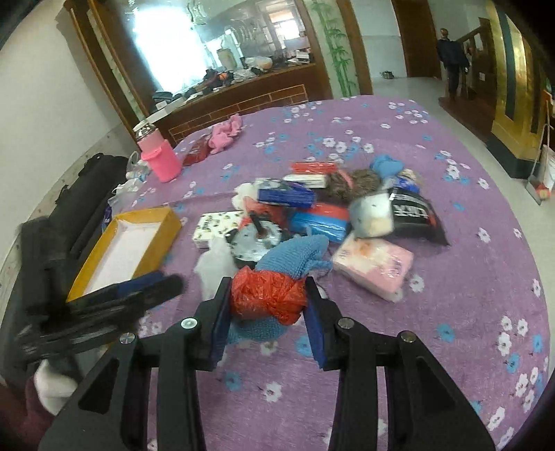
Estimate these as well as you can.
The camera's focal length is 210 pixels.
<question>Which of the spot at <196, 236> and the pink pack at <375, 264> is at the front, depth-wise?</question>
<answer>The pink pack at <375, 264>.</answer>
<question>Need the camera-distance difference: the spot at <237, 109> minus the spot at <317, 228>. A rough figure will do.</question>
<answer>Approx. 82 centimeters.</answer>
<question>depth from camera for the blue knitted cloth at <295, 253>
A rough figure will do.</question>
<answer>Approx. 13 centimeters.</answer>
<question>Could you check if the spot at <302, 181> is closer to the camera than 20 centimeters? (Y/N)</question>
<answer>N.</answer>
<question>Estimate how far from the lens the spot at <377, 106> is. A rough figure will do.</question>
<answer>Approx. 45 centimeters.</answer>
<question>Quick check: how far is the spot at <377, 106> from the pink pack at <375, 264>? A rough figure will do.</question>
<answer>Approx. 49 centimeters.</answer>
